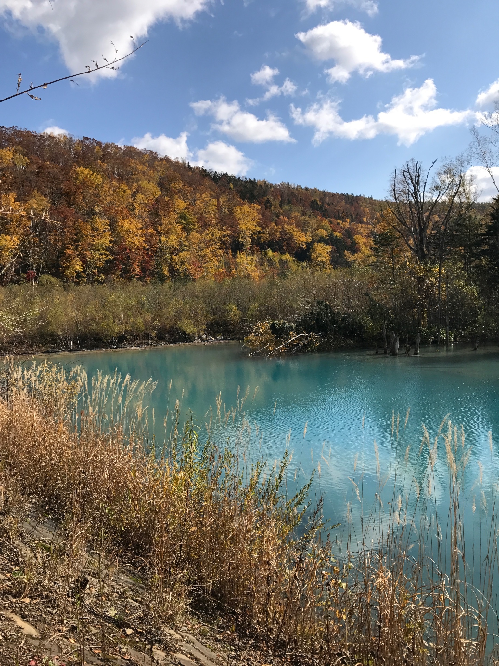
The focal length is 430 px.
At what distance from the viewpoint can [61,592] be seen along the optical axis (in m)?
2.18

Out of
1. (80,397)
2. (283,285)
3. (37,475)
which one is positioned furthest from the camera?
(283,285)

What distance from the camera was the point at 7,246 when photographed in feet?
18.4

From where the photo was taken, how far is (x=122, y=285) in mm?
36844

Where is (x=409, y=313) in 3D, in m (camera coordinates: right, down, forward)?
(8.48, -1.01, 23.02)

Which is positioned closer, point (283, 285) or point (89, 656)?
point (89, 656)

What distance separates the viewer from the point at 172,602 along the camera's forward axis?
238 cm

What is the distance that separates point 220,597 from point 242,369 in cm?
1566

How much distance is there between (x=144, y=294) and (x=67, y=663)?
112 ft

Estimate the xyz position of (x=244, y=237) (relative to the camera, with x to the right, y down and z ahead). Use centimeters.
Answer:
(-61, -1237, 5622)

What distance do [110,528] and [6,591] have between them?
1.28 m

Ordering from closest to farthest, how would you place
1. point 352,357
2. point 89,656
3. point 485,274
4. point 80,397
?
1. point 89,656
2. point 80,397
3. point 352,357
4. point 485,274

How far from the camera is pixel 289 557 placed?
3.29m

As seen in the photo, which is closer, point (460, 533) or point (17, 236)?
point (460, 533)

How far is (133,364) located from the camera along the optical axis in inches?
878

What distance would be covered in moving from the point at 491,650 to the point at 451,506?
1.00 m

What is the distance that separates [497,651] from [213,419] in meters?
7.22

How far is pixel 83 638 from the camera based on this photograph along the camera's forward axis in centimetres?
179

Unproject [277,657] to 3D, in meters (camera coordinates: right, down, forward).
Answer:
(0.15, 1.74, 2.34)

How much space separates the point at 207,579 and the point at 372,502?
129 inches

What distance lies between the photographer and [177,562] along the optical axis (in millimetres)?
3018

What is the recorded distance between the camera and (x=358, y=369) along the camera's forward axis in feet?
54.9

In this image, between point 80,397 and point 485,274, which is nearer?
point 80,397
